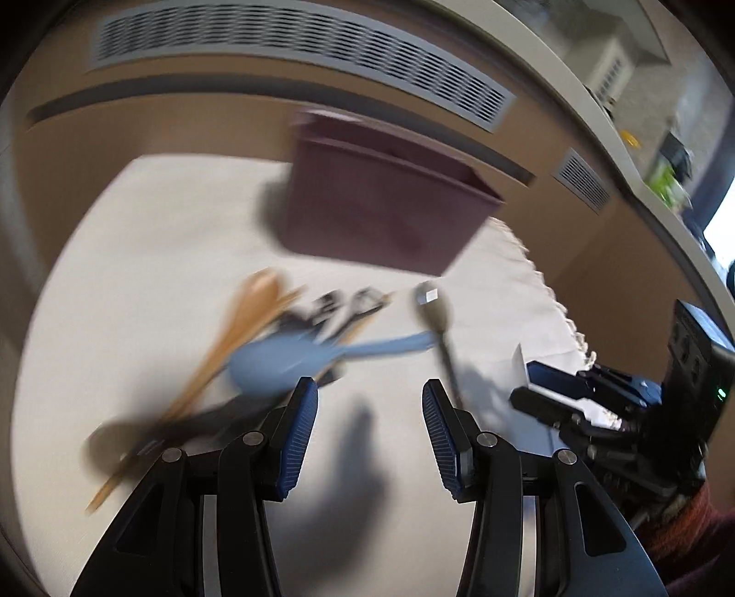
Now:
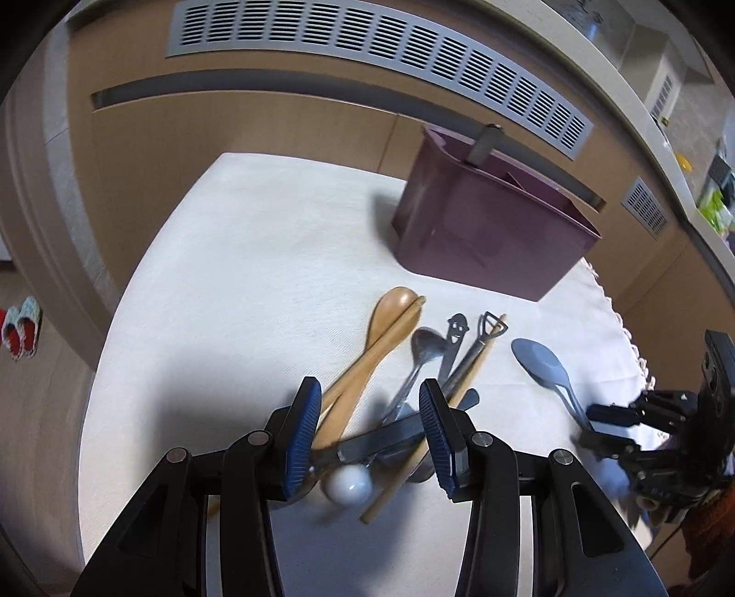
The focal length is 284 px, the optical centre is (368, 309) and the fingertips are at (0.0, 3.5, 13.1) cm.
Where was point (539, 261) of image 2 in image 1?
[434, 233]
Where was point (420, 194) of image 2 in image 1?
[294, 177]
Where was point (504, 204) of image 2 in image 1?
[386, 178]
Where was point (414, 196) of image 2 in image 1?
[292, 179]
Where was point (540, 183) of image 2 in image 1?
[436, 155]
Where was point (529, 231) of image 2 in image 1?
[419, 203]
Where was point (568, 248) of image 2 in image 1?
[467, 217]
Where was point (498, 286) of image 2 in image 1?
[391, 262]
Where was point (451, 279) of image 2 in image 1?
[338, 258]
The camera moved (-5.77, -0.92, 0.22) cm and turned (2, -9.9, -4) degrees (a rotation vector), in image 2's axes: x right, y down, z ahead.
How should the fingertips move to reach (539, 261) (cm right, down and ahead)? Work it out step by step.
Same point in image 1: (434, 233)
Lens distortion: too large to triangulate
Depth ~ 22.3 cm
Right of the camera ~ 15.6 cm
Down from the camera ~ -4.4 cm
From the fingertips = (right, down, depth) - fingertips = (15.6, -4.4, 22.3) - (0.0, 3.5, 13.1) = (15.6, -7.9, 9.2) cm
If I closed now, would that point be between the fingertips? no
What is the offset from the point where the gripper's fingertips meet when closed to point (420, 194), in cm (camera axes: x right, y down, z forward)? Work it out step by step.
Same point in image 1: (294, 177)
Lens distortion: too large to triangulate
Depth ~ 19.5 cm
Right of the camera ~ 3.9 cm
Down from the camera ~ -8.5 cm
From the fingertips = (right, down, depth) - fingertips = (3.9, -8.5, 19.5) - (0.0, 3.5, 13.1) = (3.9, -12.0, 6.4) cm
If I closed now, would that point be between the fingertips? no
